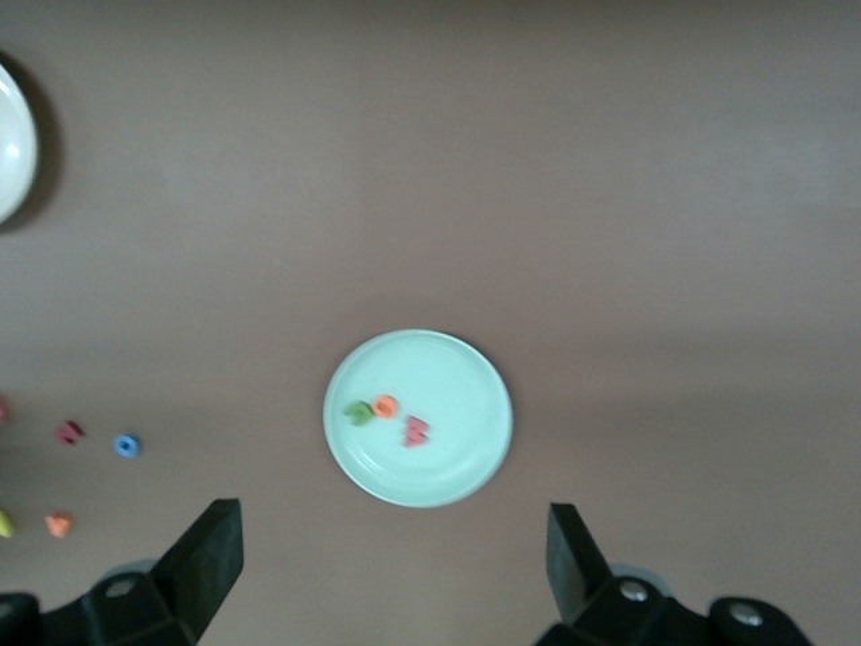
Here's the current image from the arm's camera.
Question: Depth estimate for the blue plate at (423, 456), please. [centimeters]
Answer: Looking through the camera, the blue plate at (423, 456) is about 58.4 cm away.

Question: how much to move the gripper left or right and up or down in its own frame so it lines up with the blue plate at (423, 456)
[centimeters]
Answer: Aligning the claw with the blue plate at (423, 456) in the end effector's frame takes 0.3 cm right and 13.6 cm down.

